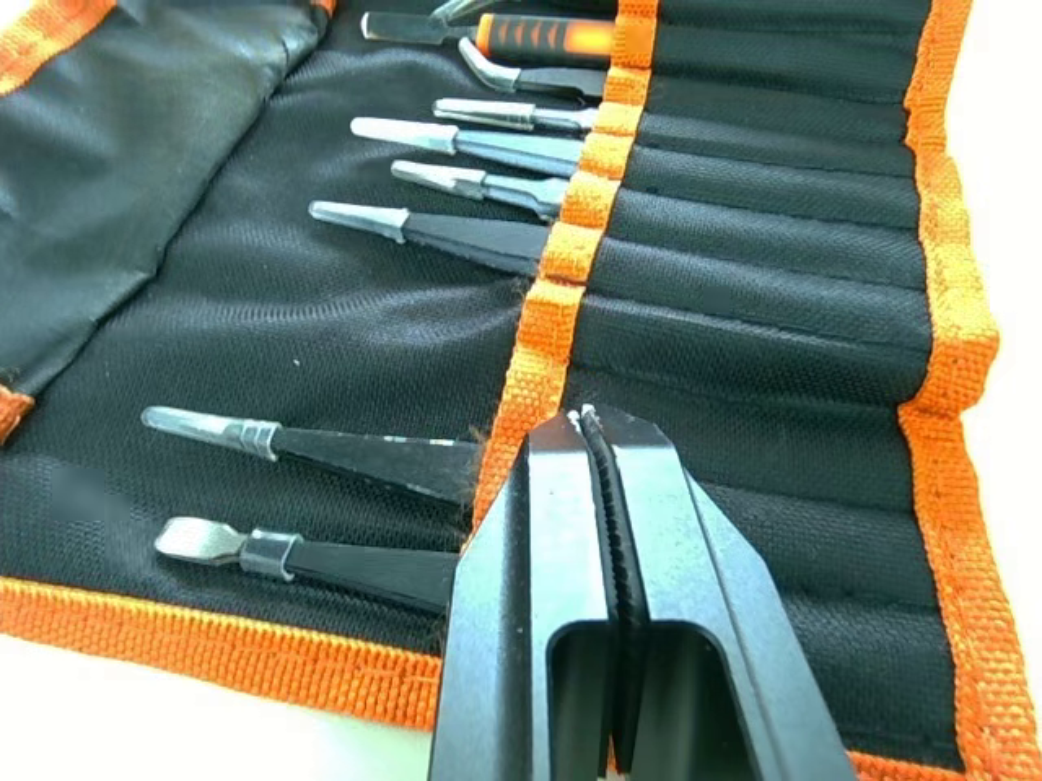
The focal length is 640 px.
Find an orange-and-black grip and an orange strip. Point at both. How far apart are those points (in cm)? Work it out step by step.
Orange-and-black grip: pixel (515, 39), depth ≈ 15.5 cm
Orange strip: pixel (52, 25), depth ≈ 14.8 cm
Difference across the image ≈ 10.8 cm
Depth difference = 15.5 - 14.8 = 0.7 cm
Distance = sqrt(difference across the image^2 + depth difference^2) = sqrt(10.8^2 + 0.7^2) = 10.8 cm
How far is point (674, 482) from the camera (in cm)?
7.2
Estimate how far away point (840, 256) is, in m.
0.118
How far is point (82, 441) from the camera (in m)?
0.110
